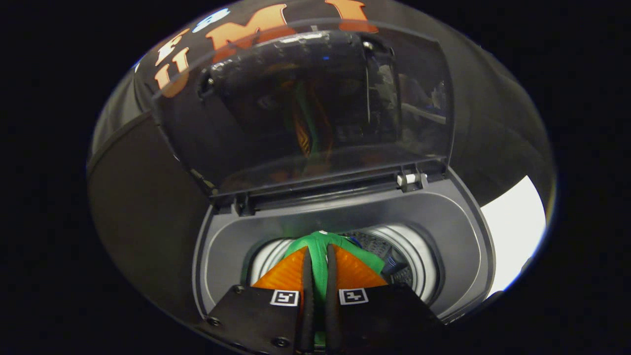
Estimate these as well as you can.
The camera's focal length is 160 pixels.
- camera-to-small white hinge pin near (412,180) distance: 211 millimetres.
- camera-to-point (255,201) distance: 244 millimetres.
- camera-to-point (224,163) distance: 217 millimetres.
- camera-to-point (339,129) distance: 193 millimetres.
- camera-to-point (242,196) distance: 243 millimetres.
